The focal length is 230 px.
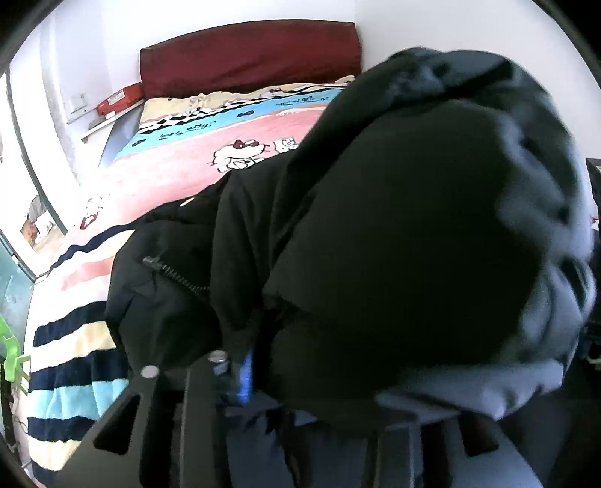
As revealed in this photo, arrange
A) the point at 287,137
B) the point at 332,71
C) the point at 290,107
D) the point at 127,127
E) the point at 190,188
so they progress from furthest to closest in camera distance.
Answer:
the point at 332,71 > the point at 127,127 > the point at 290,107 > the point at 287,137 > the point at 190,188

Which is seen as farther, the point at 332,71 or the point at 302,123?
the point at 332,71

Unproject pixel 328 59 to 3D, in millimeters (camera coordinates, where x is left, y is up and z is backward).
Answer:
(-205, 1313, -1145)

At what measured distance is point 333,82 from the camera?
4.145ft

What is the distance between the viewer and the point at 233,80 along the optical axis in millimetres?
1090

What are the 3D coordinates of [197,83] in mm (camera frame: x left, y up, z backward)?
(609, 1037, -1022)

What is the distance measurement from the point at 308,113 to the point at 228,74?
0.785m

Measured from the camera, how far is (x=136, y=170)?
1.762 ft

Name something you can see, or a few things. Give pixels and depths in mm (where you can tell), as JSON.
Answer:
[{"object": "bed", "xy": [112, 210], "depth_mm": 382}, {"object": "shelf", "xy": [101, 125]}, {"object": "red box", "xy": [118, 100]}, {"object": "white wall", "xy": [225, 18]}]

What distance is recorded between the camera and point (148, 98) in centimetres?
96.7

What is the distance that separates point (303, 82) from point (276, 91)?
265 mm

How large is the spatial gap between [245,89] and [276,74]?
225 millimetres

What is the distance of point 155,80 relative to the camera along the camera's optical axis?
2.980 feet

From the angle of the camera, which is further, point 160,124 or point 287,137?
point 160,124

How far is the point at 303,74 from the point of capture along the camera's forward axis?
1.184 meters

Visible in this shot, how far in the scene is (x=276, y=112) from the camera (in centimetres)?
81.0

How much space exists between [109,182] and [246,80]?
3.533ft

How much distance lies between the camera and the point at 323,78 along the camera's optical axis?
1233 millimetres
